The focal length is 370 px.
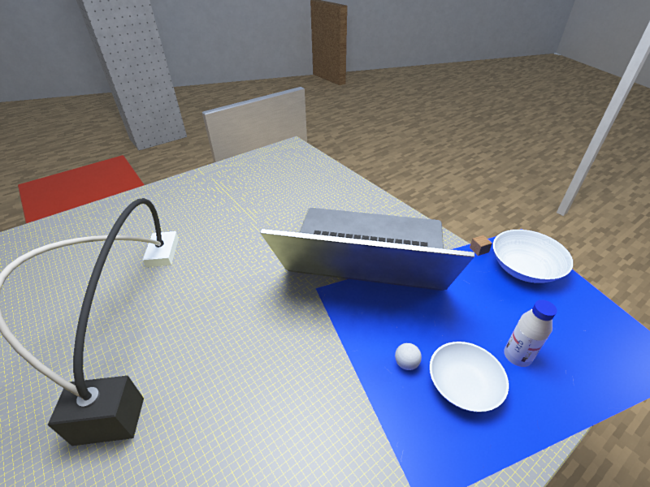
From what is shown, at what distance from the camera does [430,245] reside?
0.84 meters

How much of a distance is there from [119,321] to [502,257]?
31.18 inches

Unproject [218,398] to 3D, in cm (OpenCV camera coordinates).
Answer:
(-16.8, 24.6, 58.8)

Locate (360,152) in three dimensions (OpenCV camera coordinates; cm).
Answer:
(24.3, -62.3, 254.6)

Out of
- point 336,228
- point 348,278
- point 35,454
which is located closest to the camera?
point 35,454

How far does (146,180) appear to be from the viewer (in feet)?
7.59

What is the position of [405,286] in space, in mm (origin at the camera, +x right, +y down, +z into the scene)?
(164, 89, 760)

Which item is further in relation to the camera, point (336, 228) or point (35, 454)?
point (336, 228)

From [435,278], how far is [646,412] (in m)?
1.08

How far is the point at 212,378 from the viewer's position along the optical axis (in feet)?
2.01

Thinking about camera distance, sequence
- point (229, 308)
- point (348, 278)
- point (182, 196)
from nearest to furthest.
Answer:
1. point (229, 308)
2. point (348, 278)
3. point (182, 196)

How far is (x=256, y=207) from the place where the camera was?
981mm

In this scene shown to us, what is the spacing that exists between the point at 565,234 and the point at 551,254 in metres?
1.29

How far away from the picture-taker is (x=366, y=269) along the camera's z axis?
27.39 inches

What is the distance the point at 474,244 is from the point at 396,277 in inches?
9.22

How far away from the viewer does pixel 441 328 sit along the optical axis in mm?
681

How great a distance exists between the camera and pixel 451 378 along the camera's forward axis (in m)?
0.60

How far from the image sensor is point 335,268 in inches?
28.46

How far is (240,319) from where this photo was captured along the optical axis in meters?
0.70

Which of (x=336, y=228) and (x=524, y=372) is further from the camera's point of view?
(x=336, y=228)

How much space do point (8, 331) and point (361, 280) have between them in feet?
1.85

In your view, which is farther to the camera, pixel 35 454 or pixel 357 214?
pixel 357 214

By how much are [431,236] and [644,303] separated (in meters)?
1.28
